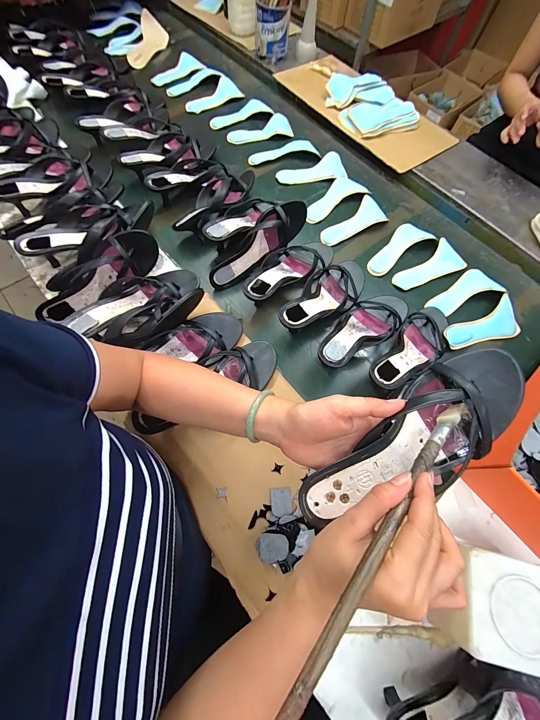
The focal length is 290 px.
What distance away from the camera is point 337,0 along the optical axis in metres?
1.696

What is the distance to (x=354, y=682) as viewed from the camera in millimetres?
346

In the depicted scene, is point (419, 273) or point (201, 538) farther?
point (419, 273)

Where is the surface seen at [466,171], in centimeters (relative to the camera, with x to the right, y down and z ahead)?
(51.7, -49.6, 75.1)

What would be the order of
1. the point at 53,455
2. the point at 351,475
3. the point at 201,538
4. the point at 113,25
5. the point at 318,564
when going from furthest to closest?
the point at 113,25 > the point at 201,538 > the point at 351,475 > the point at 318,564 > the point at 53,455

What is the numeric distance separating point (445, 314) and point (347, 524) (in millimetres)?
525

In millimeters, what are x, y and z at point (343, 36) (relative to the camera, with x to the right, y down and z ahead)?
(443, -1956, 1730)

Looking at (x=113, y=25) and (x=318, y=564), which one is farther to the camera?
(x=113, y=25)

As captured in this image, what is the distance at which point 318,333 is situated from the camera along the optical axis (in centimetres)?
57.0

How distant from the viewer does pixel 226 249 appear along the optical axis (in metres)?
0.619

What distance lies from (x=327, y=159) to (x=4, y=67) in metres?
0.892

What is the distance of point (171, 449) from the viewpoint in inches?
17.82

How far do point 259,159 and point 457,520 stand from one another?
88.1 centimetres

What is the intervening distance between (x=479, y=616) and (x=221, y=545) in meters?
0.307

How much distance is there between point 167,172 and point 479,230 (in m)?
0.755

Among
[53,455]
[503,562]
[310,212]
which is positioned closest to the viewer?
[53,455]

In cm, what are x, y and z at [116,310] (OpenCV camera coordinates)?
(-26.6, -8.6, 49.5)

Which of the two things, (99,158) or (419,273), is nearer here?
(419,273)

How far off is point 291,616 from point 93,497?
176mm

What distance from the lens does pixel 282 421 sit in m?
0.287

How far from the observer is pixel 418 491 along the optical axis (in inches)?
8.55

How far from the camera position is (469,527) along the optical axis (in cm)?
41.3

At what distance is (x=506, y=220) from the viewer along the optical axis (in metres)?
0.695
